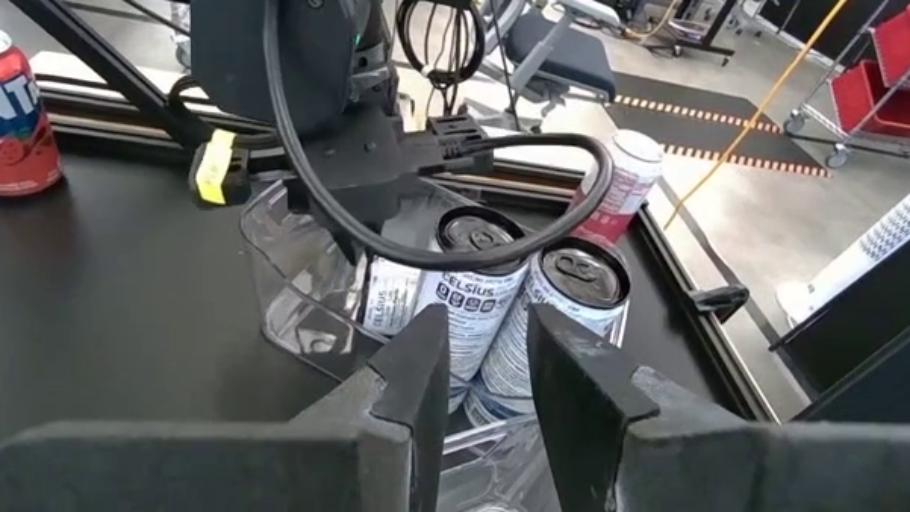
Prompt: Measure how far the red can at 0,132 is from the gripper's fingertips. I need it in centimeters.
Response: 44.7 cm

